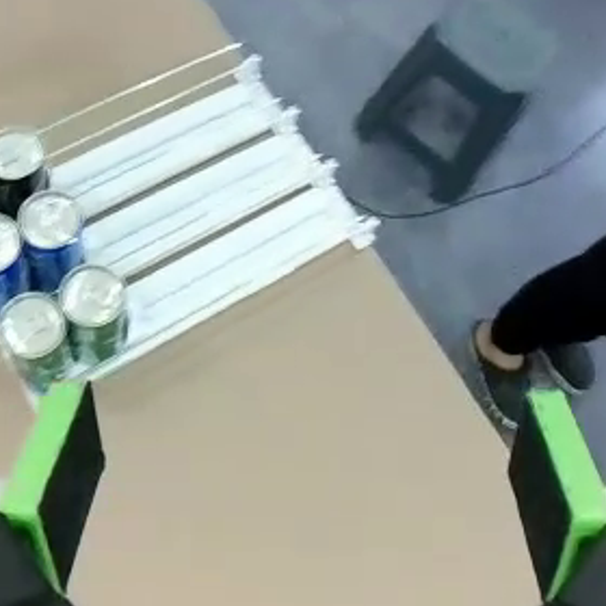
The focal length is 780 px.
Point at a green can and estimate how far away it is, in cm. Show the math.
Pixel: (94, 291)
Opposite edges: (63, 312), (126, 312)
Size in pixels = 126 − 63 = 63 px
Physical size ≈ 4.9 cm
Distance from the camera = focal length × physical size / size in pixels = 780 × 4.9 / 63 = 60.7 cm
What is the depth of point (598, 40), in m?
2.277
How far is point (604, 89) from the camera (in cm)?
219.5
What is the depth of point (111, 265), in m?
0.744
